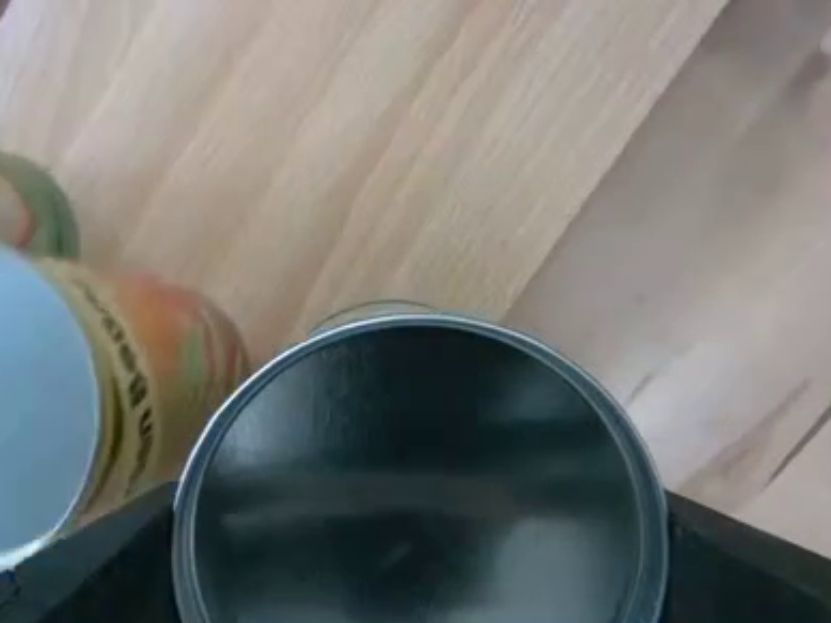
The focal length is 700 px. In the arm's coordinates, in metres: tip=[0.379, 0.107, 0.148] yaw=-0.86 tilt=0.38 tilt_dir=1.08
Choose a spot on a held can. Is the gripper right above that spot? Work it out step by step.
Held can: at (420, 561)
Going straight down, the gripper lands at: (410, 513)
Error right in the image ≈ 0.002 m
Error up in the image ≈ -0.004 m
Image right, in the arm's axes = (cos(yaw), sin(yaw)) = (cos(-0.86), sin(-0.86)) = (0.652, -0.758)
Image up, in the arm's axes = (-sin(yaw), cos(yaw)) = (0.758, 0.652)
Move = error right × image right + error up × image up = 0.002 × (0.652, -0.758) + (-0.004) × (0.758, 0.652) = (-0.002, -0.004) m
Target = tip + move = (0.379, 0.107) + (-0.002, -0.004) = (0.377, 0.103) m
Length of the move = √((-0.002)² + (-0.004)²) = 0.004 m
Lined up (within 0.02 m)? 0.004 < 0.02, so yes
